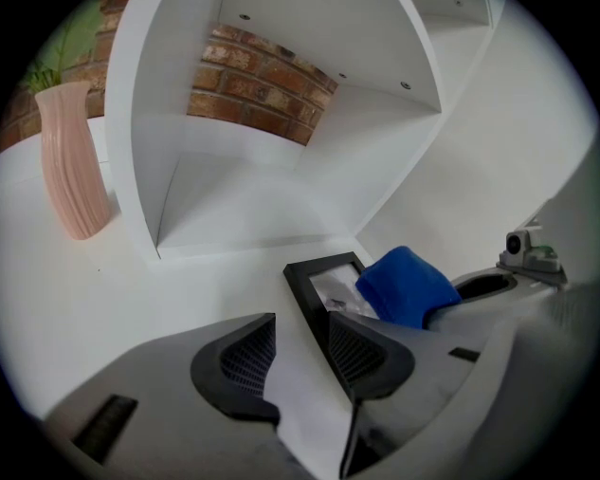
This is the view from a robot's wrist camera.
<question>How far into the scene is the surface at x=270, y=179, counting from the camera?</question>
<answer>Maybe 24.3 centimeters.</answer>
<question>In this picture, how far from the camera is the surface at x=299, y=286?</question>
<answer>12.1 centimeters, roughly.</answer>
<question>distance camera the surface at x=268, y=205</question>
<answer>Roughly 18.7 centimeters from the viewpoint.</answer>
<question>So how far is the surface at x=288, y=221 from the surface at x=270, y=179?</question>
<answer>Roughly 11.1 centimeters in a straight line.</answer>
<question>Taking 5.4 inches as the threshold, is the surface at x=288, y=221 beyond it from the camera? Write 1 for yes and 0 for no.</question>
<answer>1</answer>
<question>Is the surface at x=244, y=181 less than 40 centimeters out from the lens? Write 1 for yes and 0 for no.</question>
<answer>1</answer>
